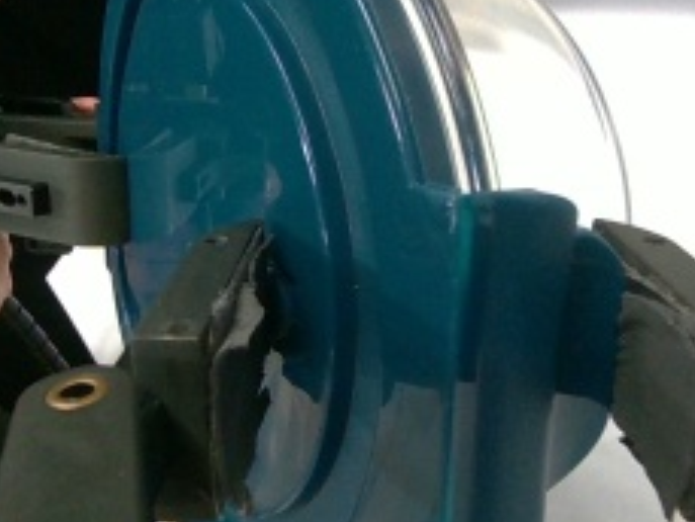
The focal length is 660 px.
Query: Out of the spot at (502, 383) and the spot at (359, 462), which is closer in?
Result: the spot at (502, 383)
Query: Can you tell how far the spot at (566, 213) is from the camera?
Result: 0.073 metres
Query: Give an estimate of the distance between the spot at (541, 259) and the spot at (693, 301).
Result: 0.018 metres
